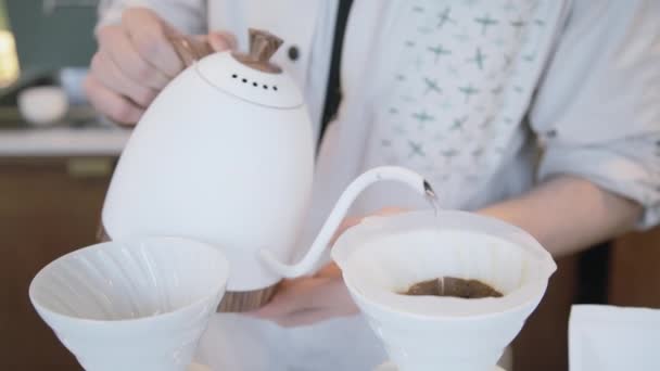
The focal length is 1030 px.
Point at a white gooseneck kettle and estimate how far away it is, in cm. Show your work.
Position in the image: (229, 169)
Edges: (174, 39), (297, 273)
Size in pixels = √((297 - 174)² + (273 - 39)²) = 264 px
Real size ≈ 19.6 cm
Depth = focal length · real size / size in pixels = 1030 · 19.6 / 264 = 76.5 cm
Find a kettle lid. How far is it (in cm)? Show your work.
Position in the image: (252, 74)
Edges: (203, 58), (302, 94)
Size in pixels = √((302 - 203)² + (94 - 58)²) = 105 px
Real size ≈ 7.9 cm
Depth = focal length · real size / size in pixels = 1030 · 7.9 / 105 = 77.5 cm
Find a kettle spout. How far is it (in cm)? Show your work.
Position in the image: (342, 214)
Edges: (273, 270), (411, 170)
Size in pixels = √((411 - 273)² + (270 - 170)²) = 170 px
Real size ≈ 11.8 cm
Depth = focal length · real size / size in pixels = 1030 · 11.8 / 170 = 71.5 cm
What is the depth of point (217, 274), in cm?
68.0
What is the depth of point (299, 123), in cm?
78.9
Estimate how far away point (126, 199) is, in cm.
76.8
